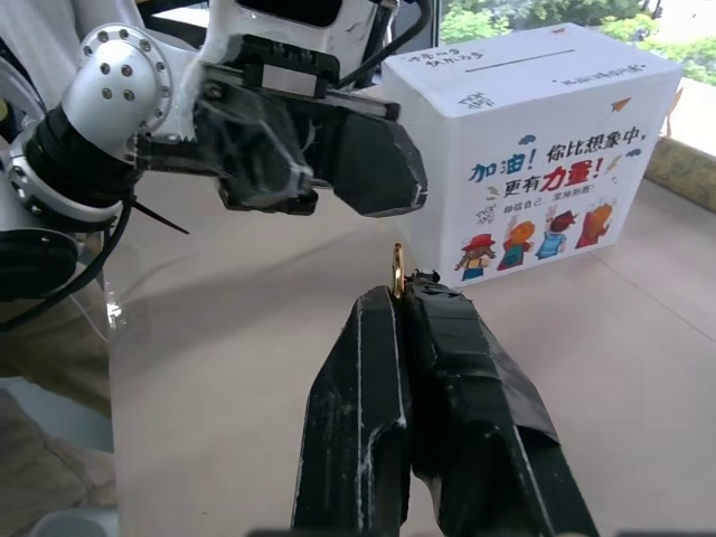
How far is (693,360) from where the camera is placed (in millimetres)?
294

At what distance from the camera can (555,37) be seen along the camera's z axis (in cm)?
38.9

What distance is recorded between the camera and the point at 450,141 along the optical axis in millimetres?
312

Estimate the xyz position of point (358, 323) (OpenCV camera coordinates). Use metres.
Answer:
(0.002, 0.011, 0.073)

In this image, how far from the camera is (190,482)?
24.9 centimetres

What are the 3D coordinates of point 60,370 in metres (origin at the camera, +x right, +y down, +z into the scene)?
(-0.566, 0.222, 0.853)

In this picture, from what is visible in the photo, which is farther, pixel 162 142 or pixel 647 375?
pixel 647 375

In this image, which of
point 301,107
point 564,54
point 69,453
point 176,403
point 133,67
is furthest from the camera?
point 69,453

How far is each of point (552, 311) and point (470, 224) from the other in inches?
3.67

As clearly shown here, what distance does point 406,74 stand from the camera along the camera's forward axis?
0.366 meters

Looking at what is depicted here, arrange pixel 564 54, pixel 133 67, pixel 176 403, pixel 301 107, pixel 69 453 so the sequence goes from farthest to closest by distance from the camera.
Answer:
pixel 69 453 > pixel 564 54 > pixel 176 403 > pixel 133 67 > pixel 301 107

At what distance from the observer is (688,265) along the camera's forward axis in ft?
1.203

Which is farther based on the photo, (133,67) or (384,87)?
(384,87)

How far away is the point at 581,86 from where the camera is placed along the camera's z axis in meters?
0.317

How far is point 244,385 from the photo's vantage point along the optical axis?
299 mm

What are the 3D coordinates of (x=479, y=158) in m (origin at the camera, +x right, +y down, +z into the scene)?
(0.098, -0.075, 0.324)

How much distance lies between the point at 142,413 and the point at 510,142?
320mm

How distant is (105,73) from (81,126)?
0.119 ft

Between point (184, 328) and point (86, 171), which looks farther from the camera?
point (184, 328)

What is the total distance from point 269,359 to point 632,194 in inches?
13.30

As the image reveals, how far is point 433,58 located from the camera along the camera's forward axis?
38.5 cm

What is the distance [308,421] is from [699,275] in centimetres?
42.0

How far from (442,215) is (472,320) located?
0.915 ft
